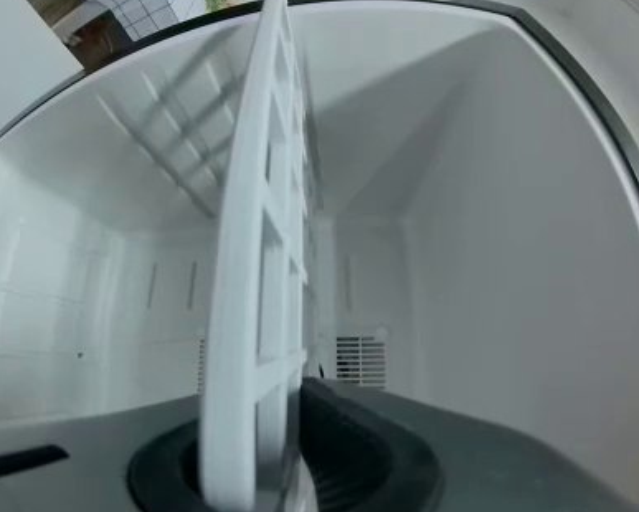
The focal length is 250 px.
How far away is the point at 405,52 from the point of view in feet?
0.393

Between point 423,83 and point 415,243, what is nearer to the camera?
point 423,83

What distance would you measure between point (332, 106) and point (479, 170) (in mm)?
104

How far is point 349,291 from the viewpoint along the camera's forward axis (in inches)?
8.21

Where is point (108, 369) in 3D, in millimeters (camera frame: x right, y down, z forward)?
(-207, 114, 183)

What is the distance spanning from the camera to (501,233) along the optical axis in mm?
144

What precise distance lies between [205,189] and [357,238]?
0.435 feet

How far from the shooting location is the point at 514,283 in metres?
0.138

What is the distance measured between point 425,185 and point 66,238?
32.0cm

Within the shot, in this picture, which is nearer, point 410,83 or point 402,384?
point 410,83

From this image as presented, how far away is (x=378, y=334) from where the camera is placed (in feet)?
0.661

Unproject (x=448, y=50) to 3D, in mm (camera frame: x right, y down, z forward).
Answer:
(80, -123, 119)

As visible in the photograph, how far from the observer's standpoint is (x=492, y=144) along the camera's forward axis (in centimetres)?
14.0

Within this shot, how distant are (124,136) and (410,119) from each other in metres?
0.189

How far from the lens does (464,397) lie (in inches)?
6.09

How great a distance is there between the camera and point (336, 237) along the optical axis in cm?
21.9

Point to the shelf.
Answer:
(260, 223)
